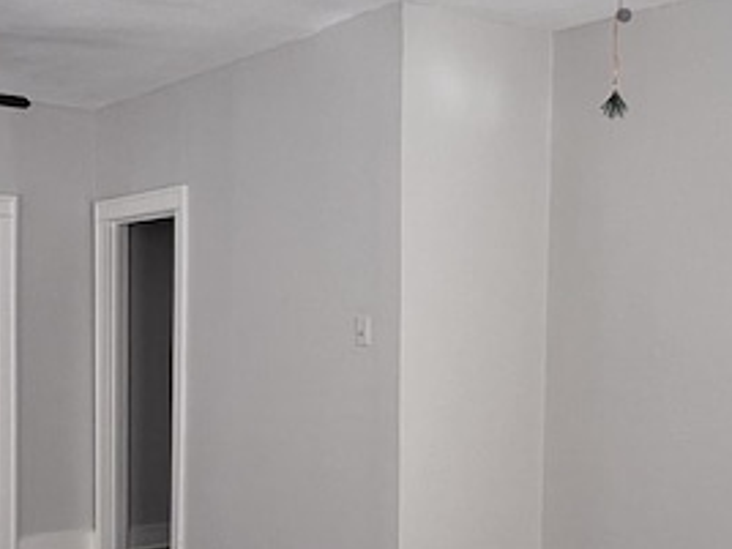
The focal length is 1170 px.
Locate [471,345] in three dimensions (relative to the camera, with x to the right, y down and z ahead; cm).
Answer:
(43, 30, 481)

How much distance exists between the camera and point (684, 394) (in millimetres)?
4488

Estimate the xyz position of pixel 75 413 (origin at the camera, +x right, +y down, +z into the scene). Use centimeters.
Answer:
(-169, 81, 669)

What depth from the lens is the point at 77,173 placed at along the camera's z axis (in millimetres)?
6706

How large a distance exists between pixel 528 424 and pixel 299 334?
107 centimetres

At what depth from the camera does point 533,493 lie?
501cm

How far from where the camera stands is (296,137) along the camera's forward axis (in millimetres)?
5167

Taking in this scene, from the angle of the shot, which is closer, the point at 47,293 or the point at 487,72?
the point at 487,72

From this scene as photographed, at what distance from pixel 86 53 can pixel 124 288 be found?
66.7 inches

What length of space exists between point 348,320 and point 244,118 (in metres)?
1.23

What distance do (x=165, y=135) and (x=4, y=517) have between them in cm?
231

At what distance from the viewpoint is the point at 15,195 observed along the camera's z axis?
6463 millimetres

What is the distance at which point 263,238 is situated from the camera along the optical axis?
17.5ft

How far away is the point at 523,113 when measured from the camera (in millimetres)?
4999

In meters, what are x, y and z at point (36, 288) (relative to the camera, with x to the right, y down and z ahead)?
(-1.86, 0.08, 6.56)

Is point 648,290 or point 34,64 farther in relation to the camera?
point 34,64

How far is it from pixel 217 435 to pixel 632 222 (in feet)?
7.34

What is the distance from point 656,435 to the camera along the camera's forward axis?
4576 millimetres

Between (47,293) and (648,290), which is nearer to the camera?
(648,290)

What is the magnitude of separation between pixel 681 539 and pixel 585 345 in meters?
0.89

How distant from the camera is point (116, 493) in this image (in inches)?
263
